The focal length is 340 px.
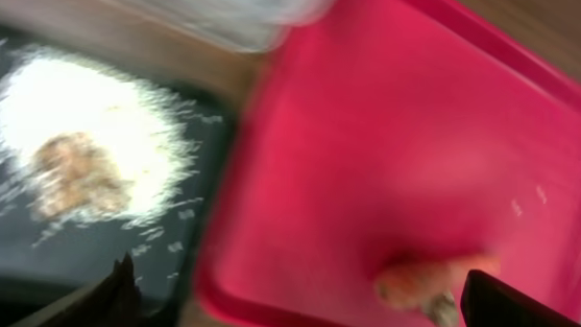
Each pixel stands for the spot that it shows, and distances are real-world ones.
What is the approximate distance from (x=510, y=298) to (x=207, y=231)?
0.216 metres

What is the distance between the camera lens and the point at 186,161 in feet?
0.806

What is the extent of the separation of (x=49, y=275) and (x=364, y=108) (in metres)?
0.261

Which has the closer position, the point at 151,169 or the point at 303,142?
the point at 151,169

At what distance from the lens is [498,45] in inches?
11.29

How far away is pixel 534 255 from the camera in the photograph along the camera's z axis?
33.9 centimetres

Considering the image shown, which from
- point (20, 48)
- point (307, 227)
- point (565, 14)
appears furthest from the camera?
point (565, 14)

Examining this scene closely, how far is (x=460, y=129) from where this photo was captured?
0.297 metres

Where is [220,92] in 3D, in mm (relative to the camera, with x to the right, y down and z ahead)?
(-51, -51, 248)

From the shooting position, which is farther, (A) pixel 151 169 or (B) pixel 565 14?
(B) pixel 565 14

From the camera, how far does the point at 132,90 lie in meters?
0.229

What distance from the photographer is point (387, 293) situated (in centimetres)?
27.1

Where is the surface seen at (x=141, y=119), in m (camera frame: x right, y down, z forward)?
(-0.100, -0.030, 0.231)

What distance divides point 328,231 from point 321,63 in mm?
136

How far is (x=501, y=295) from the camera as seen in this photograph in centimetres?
7.5

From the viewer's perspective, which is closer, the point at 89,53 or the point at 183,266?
the point at 89,53

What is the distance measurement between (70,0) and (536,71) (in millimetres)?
376

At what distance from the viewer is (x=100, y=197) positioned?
230 mm

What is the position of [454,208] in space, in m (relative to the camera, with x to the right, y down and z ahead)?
(0.152, 0.042, 0.308)

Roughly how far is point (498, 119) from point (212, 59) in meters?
0.257

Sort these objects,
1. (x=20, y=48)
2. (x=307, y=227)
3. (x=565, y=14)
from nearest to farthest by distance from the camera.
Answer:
(x=20, y=48)
(x=307, y=227)
(x=565, y=14)

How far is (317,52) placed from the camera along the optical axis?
25.8 cm

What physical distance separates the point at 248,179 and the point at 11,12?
0.592 ft
